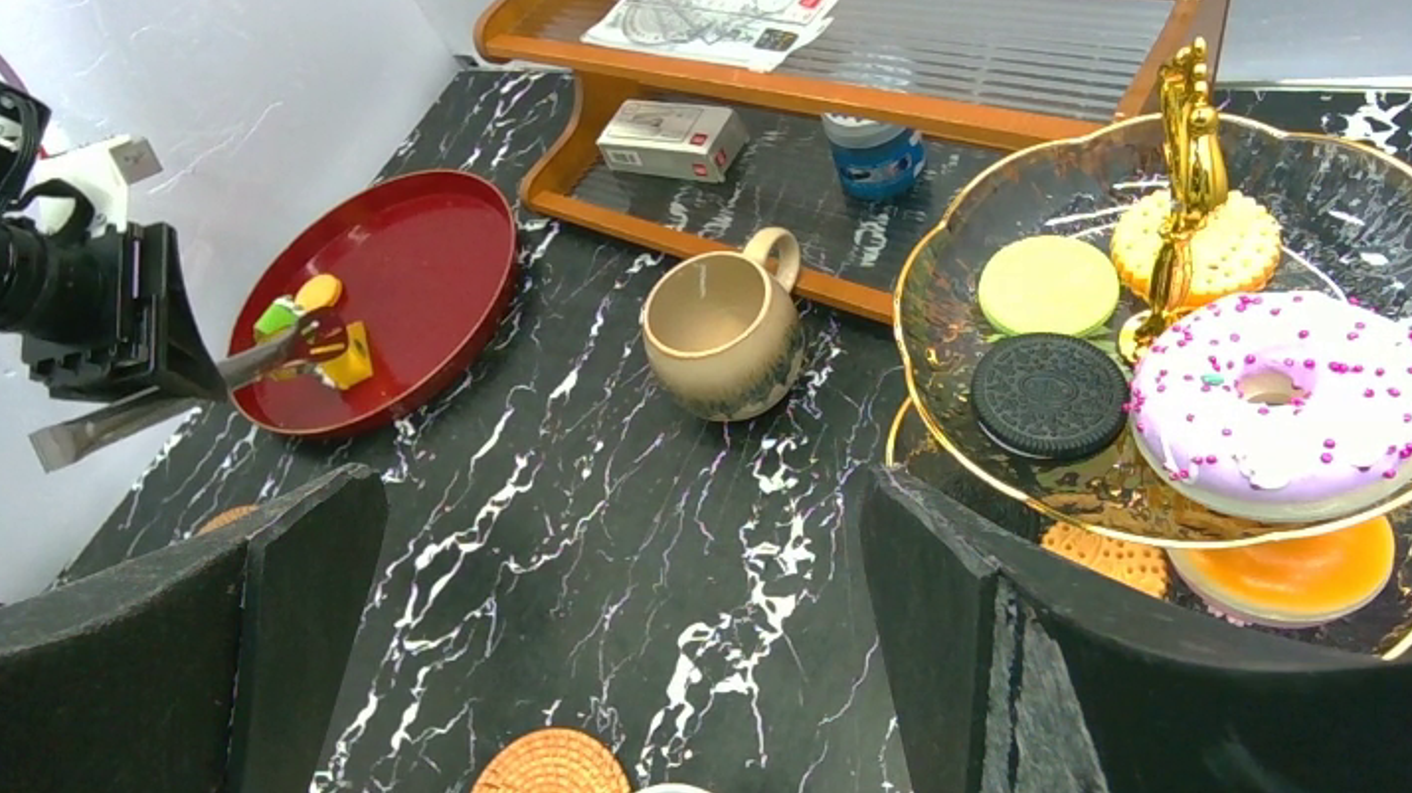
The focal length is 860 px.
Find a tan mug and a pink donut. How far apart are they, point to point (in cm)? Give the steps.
Tan mug: pixel (718, 315), depth ≈ 57.0 cm
Pink donut: pixel (1284, 388), depth ≈ 22.4 cm
Gap in the image plane ≈ 13.4 cm
Depth gap = 57.0 − 22.4 = 34.6 cm
Total distance = √(gap in the image plane² + depth gap²) = √(13.4² + 34.6²) = 37.1 cm
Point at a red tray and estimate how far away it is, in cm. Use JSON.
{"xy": [416, 244], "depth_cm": 82.6}
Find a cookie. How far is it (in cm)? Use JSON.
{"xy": [1051, 392], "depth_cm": 26.1}
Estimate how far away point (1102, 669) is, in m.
0.07
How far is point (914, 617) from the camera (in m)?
0.12
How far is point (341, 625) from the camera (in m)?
0.13
